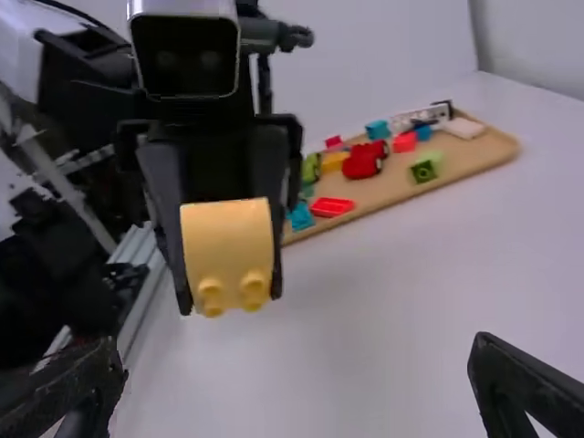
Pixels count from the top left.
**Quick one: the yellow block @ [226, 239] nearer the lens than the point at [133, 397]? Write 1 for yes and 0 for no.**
1

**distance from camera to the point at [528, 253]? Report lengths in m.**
0.332 m.

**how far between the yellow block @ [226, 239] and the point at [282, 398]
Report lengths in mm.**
Estimated: 240 mm.

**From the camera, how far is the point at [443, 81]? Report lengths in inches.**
About 31.2 in.

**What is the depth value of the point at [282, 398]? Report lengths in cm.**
Estimated at 31.1 cm.

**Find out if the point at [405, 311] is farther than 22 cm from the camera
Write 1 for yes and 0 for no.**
1

